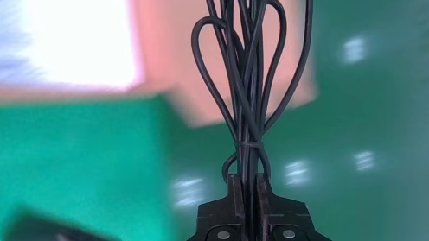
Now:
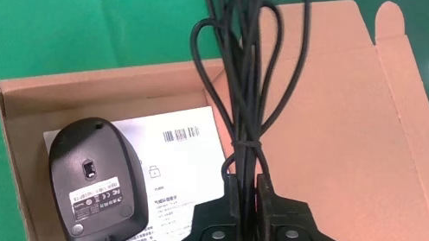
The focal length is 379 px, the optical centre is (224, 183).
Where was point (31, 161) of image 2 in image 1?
out of view
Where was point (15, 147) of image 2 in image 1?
out of view
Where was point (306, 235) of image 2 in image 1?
on the gripper
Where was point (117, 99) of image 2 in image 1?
out of view
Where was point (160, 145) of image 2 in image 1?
out of view
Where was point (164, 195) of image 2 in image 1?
out of view
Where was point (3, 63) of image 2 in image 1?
out of view
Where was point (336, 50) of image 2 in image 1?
out of view
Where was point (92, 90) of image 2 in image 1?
out of view
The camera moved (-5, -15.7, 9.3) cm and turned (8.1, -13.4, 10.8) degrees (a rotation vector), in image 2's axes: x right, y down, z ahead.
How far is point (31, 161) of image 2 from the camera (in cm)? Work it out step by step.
In image 1: out of view, so can't triangulate
Estimated depth ≈ 27.7 cm
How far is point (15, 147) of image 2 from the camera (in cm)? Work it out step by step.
In image 1: out of view, so can't triangulate
Estimated depth ≈ 27.4 cm
